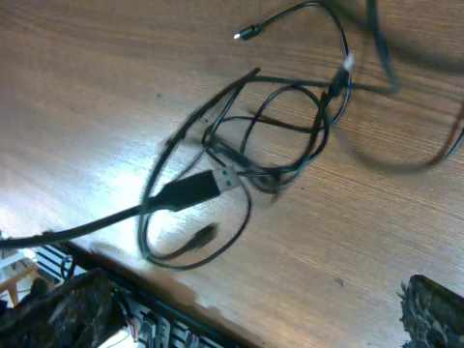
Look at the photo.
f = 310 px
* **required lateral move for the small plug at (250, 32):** Left
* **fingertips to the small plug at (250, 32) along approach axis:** 0.254 meters
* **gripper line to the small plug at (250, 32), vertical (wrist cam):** Up: 0.070 meters
